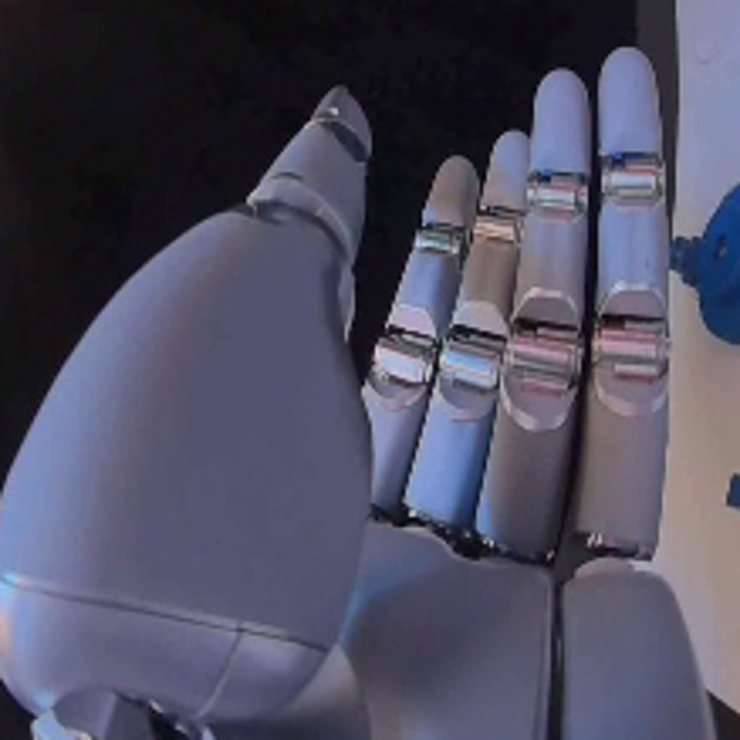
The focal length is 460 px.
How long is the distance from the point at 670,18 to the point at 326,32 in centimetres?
45.4

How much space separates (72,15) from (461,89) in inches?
26.93

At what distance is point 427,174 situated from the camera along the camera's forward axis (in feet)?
1.814

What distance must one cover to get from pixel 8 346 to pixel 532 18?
0.866 meters

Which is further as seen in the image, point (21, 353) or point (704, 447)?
point (21, 353)

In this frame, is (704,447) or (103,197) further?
(103,197)

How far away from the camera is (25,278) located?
22.21 inches

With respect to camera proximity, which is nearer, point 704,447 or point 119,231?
point 704,447

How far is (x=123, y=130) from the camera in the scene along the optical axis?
571 mm

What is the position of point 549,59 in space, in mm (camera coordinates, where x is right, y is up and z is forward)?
(258, 328, 549)

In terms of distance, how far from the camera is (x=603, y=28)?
54.1 centimetres

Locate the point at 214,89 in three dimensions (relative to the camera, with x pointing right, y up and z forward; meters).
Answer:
(-0.216, 0.312, 0.568)

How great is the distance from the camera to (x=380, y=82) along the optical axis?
56.0cm

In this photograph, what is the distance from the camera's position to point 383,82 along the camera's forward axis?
0.560 metres

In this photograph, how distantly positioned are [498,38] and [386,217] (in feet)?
0.865

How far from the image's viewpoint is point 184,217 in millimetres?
562

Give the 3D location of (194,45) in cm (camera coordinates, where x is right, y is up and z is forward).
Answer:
(-25.8, 38.0, 57.4)

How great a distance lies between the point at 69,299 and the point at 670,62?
71.7 centimetres

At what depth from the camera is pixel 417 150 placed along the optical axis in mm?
554

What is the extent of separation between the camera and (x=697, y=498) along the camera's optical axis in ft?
0.639

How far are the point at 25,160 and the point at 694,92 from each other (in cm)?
86.2
